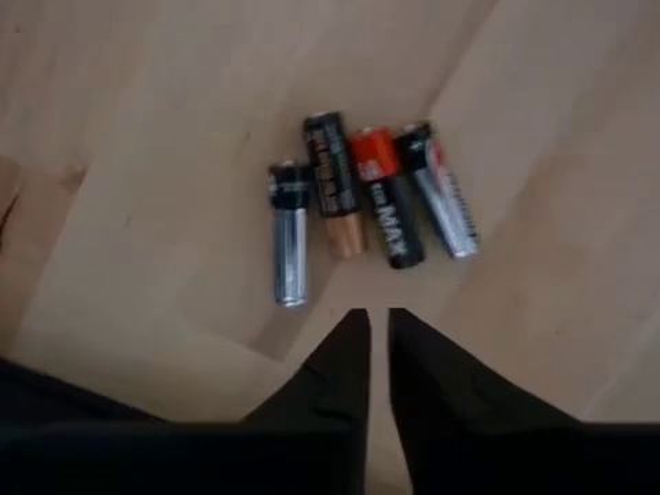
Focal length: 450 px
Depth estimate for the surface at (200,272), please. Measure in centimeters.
I'd estimate 17.3 centimeters.

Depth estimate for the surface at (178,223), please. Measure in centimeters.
Around 16.6 centimeters.

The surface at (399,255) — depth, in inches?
That's 6.5 inches.

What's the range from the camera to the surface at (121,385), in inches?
Maybe 7.1 inches.

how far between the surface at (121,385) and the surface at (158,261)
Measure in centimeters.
Looks like 5.6 centimeters.

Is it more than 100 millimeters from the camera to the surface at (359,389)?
no

